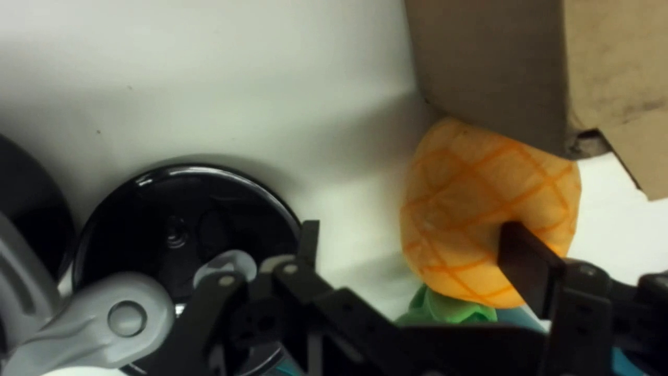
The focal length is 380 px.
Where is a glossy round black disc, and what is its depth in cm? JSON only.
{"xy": [151, 225], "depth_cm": 18.4}
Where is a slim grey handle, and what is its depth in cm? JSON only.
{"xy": [88, 329], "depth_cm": 18.1}
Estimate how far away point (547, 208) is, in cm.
14.5
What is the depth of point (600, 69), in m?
0.09
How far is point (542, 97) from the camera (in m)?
0.10
